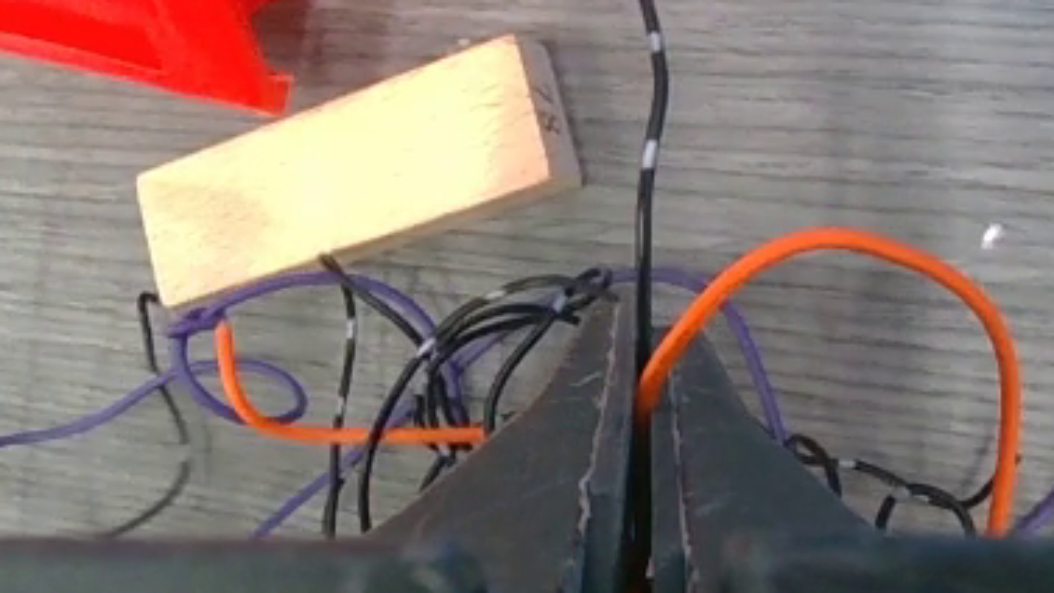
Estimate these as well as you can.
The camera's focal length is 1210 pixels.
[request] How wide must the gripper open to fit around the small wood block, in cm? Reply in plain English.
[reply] 2.5 cm, roughly.
